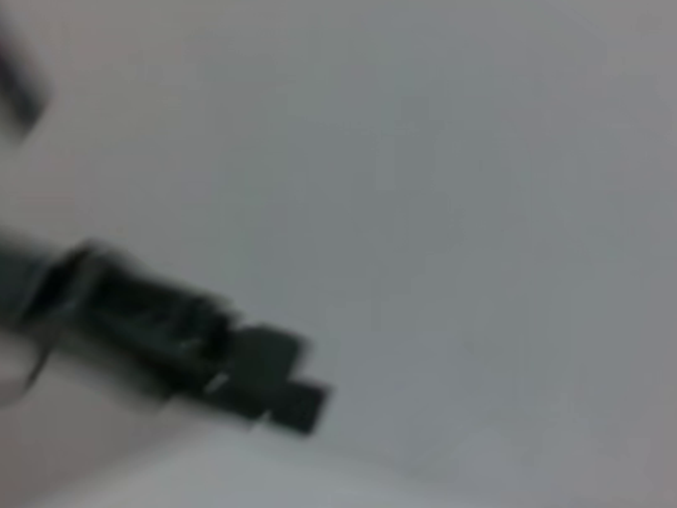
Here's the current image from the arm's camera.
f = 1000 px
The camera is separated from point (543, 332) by 23.4 inches.
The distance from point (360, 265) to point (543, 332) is 6.1 inches.
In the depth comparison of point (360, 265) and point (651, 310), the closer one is point (651, 310).
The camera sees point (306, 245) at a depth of 29.1 inches.
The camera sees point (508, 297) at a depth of 23.9 inches.
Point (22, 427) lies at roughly 42.9 inches from the camera.
